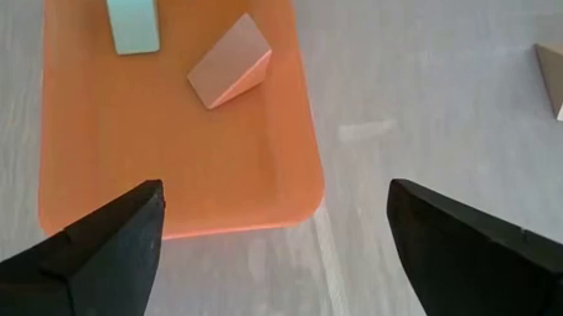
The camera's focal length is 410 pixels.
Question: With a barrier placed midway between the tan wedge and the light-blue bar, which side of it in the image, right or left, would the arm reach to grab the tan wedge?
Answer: Right

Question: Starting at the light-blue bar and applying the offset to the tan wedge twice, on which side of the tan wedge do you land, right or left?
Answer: Right

